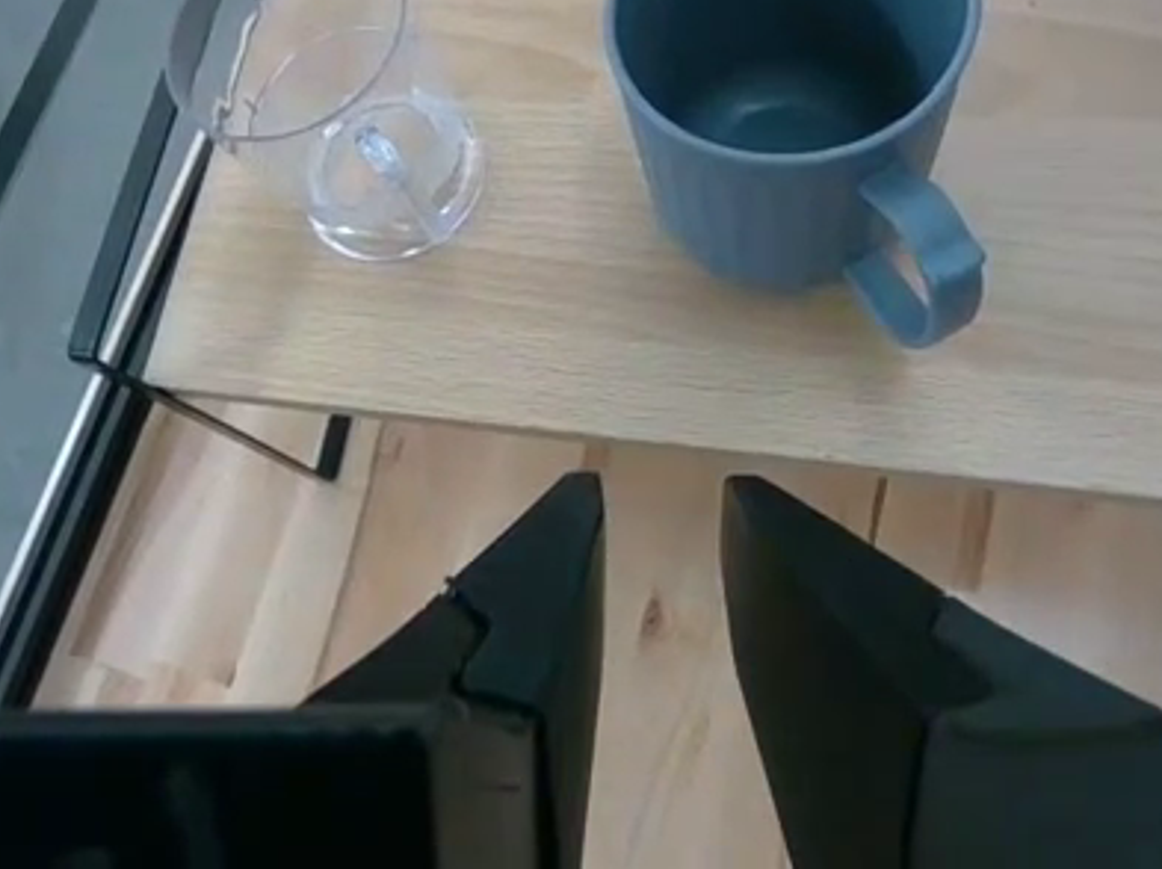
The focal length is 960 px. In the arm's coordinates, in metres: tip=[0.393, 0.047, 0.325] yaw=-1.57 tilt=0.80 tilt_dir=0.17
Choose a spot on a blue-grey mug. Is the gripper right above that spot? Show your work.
Blue-grey mug: pixel (787, 72)
Going straight down, the gripper lands at: (721, 678)
Error right in the picture ≈ 0.032 m
Error up in the picture ≈ 0.175 m
Picture right, in the arm's axes = (cos(yaw), sin(yaw)) = (cos(-1.57), sin(-1.57)) = (0.001, -1.000)
Picture up, in the arm's axes = (-sin(yaw), cos(yaw)) = (1.000, 0.001)
Move = error right × picture right + error up × picture up = 0.032 × (0.001, -1.000) + 0.175 × (1.000, 0.001) = (0.175, -0.032) m
Goal = tip + move = (0.393, 0.047) + (0.175, -0.032) = (0.568, 0.015) m
Length of the move = √(0.175² + (-0.032)²) = 0.178 m
Lined up (within 0.02 m)? 0.178 ≥ 0.02, so no
